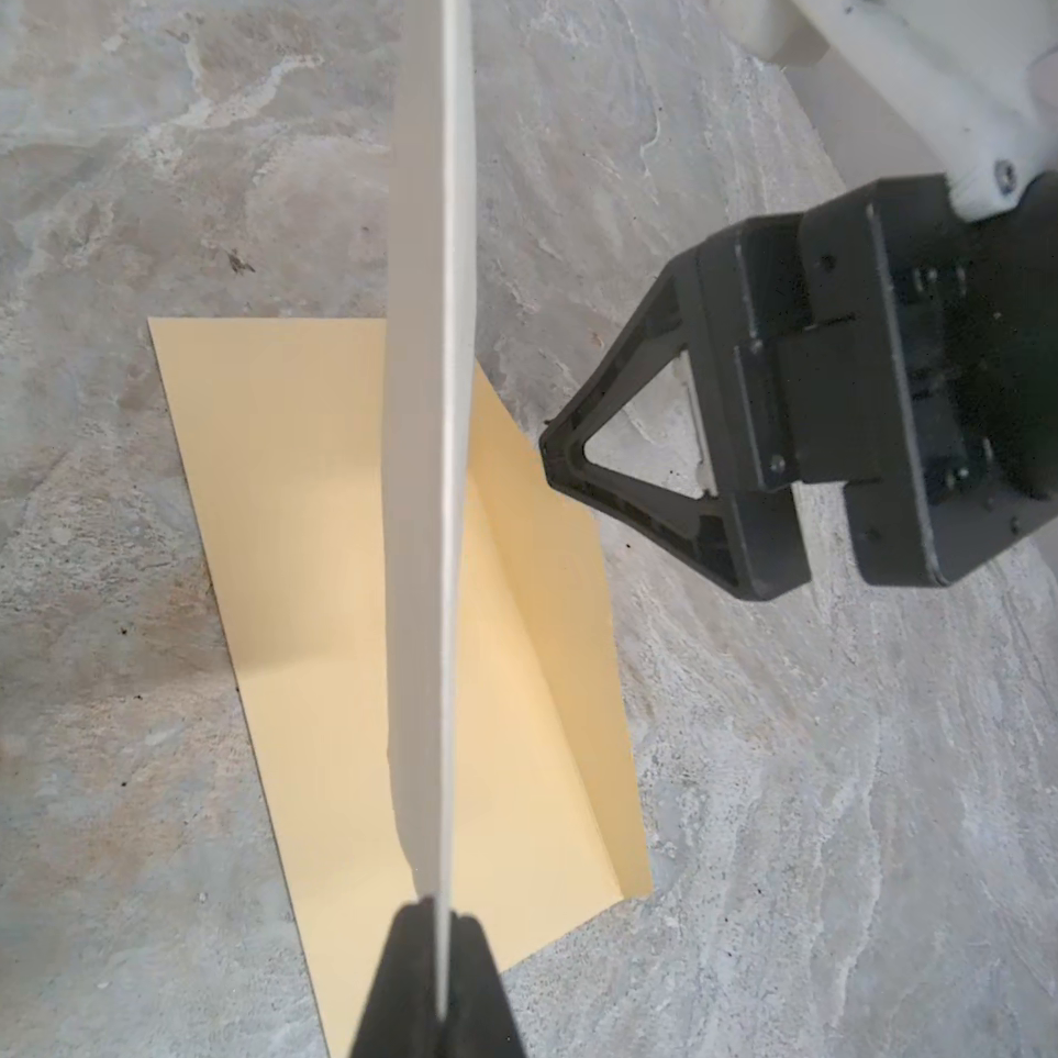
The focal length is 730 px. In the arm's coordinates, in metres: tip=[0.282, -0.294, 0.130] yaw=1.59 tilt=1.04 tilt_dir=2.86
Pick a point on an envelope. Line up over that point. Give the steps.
Envelope: pixel (273, 386)
Where the gripper would land: (202, 950)
Error right in the image ≈ 0.000 m
Error up in the image ≈ 0.166 m
Image right, in the arm's axes = (cos(yaw), sin(yaw)) = (cos(1.59), sin(1.59)) = (-0.019, 1.000)
Image up, in the arm's axes = (-sin(yaw), cos(yaw)) = (-1.000, -0.019)
Move = error right × image right + error up × image up = 0.000 × (-0.019, 1.000) + 0.166 × (-1.000, -0.019) = (-0.166, -0.003) m
New position = tip + move = (0.282, -0.294) + (-0.166, -0.003) = (0.116, -0.297) m
Length of the move = √((-0.166)² + (-0.003)²) = 0.166 m
Lined up already (within 0.02 m)? 0.166 ≥ 0.02, so no
